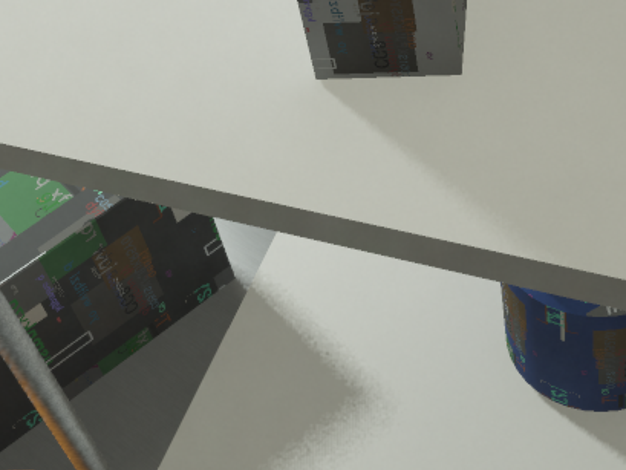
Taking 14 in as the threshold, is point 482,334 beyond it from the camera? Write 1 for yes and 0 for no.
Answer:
1
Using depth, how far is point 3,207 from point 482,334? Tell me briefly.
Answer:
Straight line: 8.8 in.
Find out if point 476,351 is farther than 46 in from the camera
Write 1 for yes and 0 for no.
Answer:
0
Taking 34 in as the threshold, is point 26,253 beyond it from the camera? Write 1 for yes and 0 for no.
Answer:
0
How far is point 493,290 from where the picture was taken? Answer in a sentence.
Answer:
The camera is 24.8 in from point 493,290.
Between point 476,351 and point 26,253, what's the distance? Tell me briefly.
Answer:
Looks like 8.1 in.
